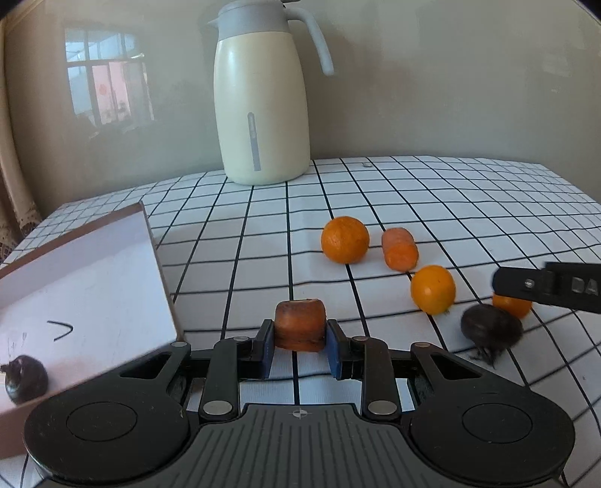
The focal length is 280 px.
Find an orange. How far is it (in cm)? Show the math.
Position in the image: (345, 238)
Edges: (320, 240), (369, 240)
Span in the image = 369 − 320 = 49 px
True span ≈ 3.8 cm
Distance from the camera = focal length × true span / span in the image = 280 × 3.8 / 49 = 21.7 cm
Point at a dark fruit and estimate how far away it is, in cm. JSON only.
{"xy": [493, 329], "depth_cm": 13.0}
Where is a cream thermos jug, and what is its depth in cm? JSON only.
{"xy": [257, 77], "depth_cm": 28.8}
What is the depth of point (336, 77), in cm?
38.9
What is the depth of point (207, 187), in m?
0.39
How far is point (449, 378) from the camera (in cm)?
7.6
